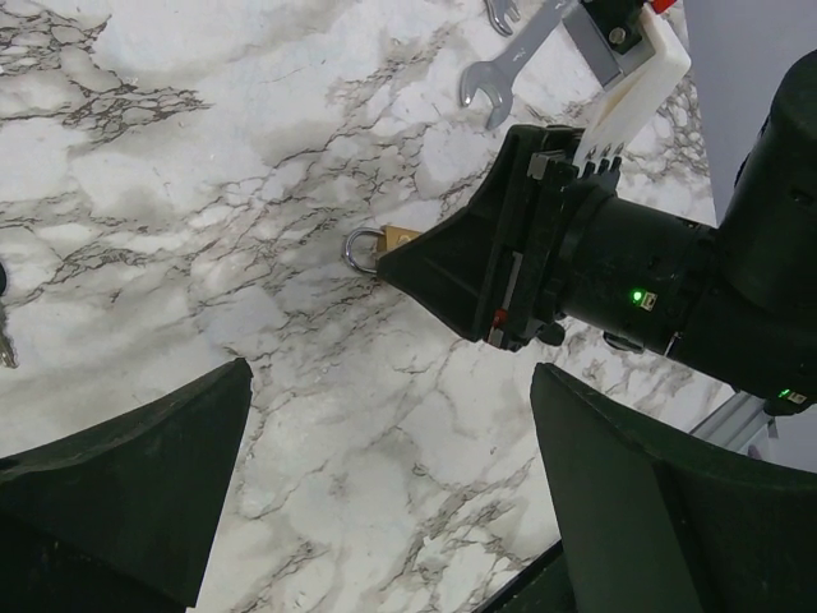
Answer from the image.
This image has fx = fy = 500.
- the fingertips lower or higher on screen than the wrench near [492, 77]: lower
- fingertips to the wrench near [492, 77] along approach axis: 303mm
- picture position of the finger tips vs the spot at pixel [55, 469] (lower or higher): higher
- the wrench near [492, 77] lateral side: right
